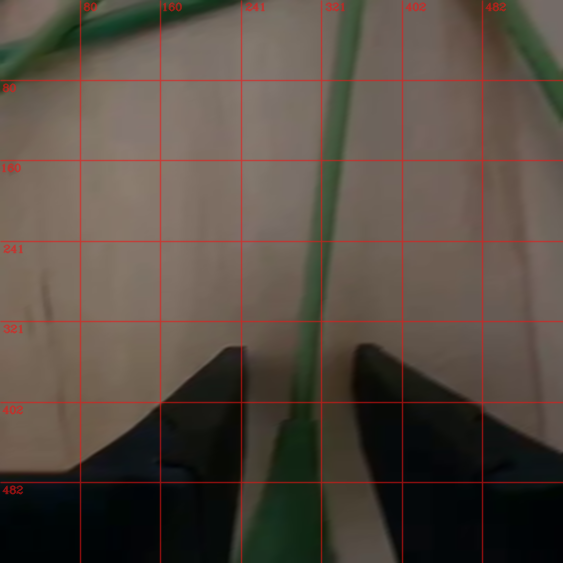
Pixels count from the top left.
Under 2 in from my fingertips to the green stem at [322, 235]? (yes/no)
yes
